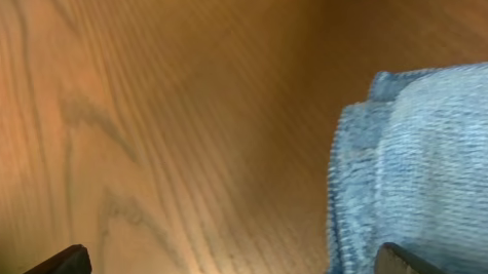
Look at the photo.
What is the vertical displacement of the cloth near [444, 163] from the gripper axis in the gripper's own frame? Around 23 mm up, I think.
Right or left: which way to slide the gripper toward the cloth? The cloth? right.
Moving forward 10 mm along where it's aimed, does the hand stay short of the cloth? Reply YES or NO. YES
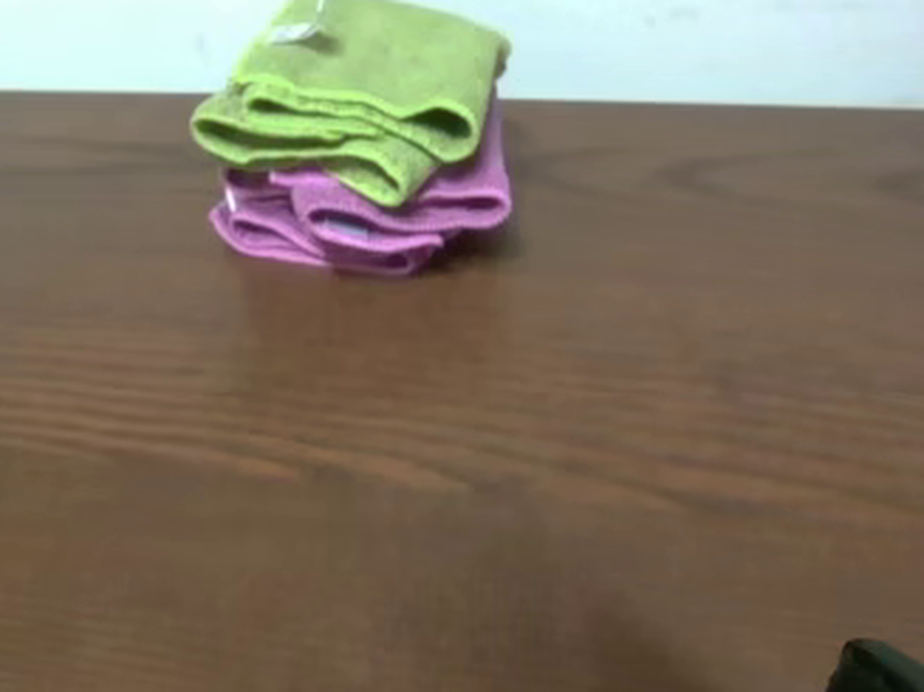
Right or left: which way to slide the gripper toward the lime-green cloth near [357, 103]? The lime-green cloth near [357, 103]? left.
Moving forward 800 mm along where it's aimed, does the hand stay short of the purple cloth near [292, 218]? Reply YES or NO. NO
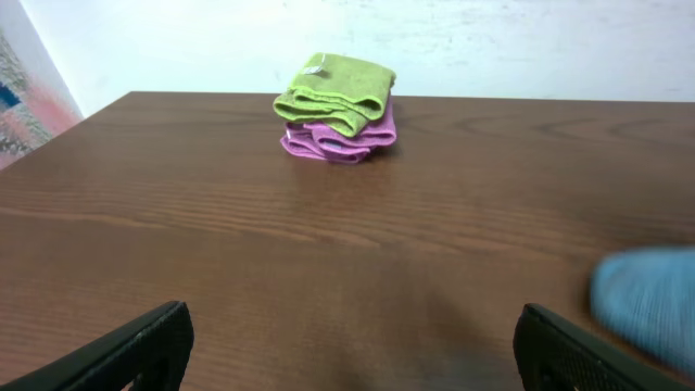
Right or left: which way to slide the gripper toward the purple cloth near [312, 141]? The purple cloth near [312, 141]? left.
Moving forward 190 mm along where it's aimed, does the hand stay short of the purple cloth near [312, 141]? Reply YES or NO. YES
